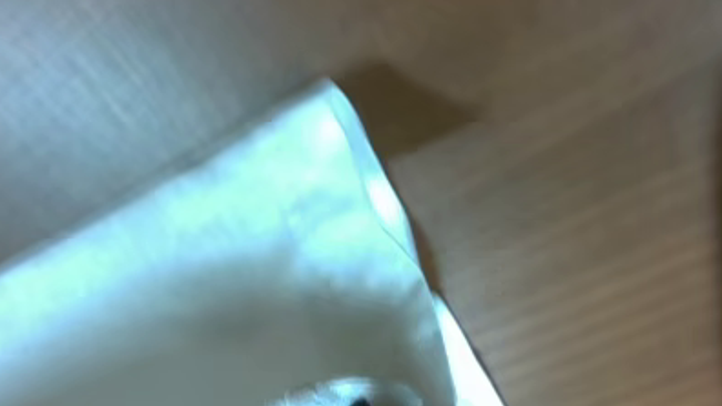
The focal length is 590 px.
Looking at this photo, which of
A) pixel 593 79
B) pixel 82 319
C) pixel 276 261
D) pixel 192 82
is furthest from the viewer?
pixel 82 319

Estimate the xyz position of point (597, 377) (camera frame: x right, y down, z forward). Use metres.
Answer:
(0.079, 0.058, 0.192)

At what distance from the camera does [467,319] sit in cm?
19.0

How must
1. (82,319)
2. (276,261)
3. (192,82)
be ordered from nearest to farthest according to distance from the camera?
(192,82) → (276,261) → (82,319)

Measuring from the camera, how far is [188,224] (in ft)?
0.616

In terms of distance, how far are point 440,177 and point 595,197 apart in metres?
0.043

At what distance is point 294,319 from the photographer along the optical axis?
199 millimetres

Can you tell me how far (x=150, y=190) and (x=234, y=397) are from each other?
86 mm

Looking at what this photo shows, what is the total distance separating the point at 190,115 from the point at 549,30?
0.101 meters

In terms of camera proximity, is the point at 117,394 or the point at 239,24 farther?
the point at 117,394

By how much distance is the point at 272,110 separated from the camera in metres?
0.166

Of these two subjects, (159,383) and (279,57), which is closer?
(279,57)

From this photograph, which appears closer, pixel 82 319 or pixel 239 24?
pixel 239 24

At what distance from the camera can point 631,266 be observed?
170 millimetres

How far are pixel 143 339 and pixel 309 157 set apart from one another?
101 millimetres

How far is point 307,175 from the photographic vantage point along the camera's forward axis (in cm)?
17.1

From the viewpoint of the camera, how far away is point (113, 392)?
231 mm

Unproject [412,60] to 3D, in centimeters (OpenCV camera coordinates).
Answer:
(1.3, -3.6, 15.2)

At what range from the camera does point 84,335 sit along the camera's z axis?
221mm

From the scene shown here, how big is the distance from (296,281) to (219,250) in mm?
26

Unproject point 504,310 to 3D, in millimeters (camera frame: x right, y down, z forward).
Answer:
(45, 34, 185)

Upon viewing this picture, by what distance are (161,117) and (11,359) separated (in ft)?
0.435

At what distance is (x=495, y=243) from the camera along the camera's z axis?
0.571ft
